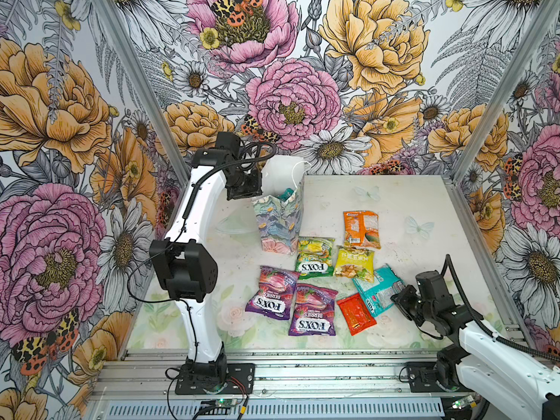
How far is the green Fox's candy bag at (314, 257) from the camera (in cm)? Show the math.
Opposite edges: (296, 256), (333, 258)
Actual size ≈ 12.6 cm
Size in pixels = √((333 − 296)² + (258 − 256)²) = 37 px
Focal length ≈ 280 px
Depth = focal length × actual size / size in pixels = 280 × 12.6 / 37 = 95.4 cm
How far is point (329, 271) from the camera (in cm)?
92.9
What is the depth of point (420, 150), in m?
1.18
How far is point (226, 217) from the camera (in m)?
1.10
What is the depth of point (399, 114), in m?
1.05
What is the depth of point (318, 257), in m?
0.95
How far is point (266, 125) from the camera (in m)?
1.08
